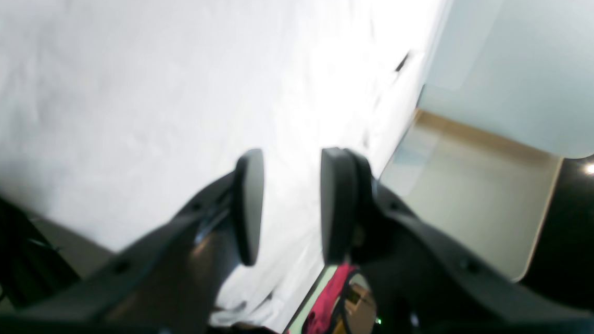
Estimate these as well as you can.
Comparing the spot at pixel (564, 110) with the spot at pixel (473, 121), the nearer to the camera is the spot at pixel (564, 110).
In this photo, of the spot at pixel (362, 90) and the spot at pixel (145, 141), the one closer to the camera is the spot at pixel (145, 141).
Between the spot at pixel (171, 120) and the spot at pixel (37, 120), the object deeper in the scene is the spot at pixel (171, 120).
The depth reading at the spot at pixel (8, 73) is 0.096 m.
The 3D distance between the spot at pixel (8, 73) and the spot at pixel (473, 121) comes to 1.011 m.
